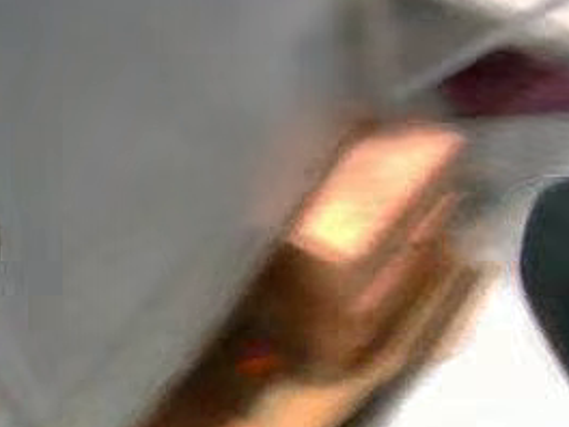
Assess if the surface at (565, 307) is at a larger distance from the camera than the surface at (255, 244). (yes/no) No
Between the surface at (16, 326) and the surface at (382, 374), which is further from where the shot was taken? The surface at (382, 374)
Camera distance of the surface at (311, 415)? 932mm
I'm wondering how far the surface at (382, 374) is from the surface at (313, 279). 134mm
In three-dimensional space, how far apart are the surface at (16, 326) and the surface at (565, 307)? 482mm
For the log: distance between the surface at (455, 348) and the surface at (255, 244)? 312mm
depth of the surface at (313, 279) 913mm
